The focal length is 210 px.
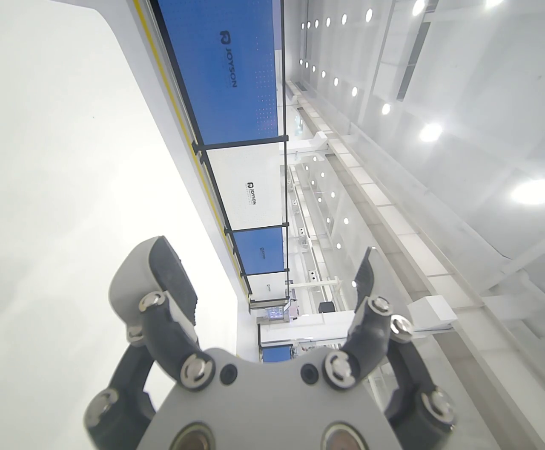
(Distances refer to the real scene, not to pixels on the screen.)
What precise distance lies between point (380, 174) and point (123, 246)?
6356 mm

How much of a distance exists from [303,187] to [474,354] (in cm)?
584.5

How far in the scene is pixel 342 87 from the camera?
624.3cm

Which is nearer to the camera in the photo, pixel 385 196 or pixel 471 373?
pixel 471 373

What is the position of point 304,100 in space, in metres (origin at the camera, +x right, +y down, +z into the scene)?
(1.551, -5.737, 8.012)

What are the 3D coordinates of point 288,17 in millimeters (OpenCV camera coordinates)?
(733, -7765, 6537)

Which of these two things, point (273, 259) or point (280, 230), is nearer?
point (280, 230)

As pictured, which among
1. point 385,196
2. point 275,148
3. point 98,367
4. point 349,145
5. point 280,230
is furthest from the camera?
point 349,145

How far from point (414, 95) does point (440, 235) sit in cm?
310.3

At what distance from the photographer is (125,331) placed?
261mm

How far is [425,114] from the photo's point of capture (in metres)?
3.93

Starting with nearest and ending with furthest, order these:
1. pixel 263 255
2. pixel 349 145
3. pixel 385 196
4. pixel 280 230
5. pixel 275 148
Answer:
pixel 275 148 < pixel 280 230 < pixel 263 255 < pixel 385 196 < pixel 349 145

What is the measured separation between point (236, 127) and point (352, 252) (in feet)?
14.37

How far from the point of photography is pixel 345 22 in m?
5.56

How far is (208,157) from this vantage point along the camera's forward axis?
222.4cm

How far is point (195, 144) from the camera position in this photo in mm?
2190

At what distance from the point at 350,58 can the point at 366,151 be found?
2.88 m

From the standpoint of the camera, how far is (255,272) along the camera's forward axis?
13.048 feet

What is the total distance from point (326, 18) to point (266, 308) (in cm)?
934.4

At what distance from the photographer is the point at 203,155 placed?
7.213 ft

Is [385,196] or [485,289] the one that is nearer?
[485,289]

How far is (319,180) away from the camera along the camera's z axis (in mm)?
6655

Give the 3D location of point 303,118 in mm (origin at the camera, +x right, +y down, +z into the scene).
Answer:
(1455, -4729, 7614)
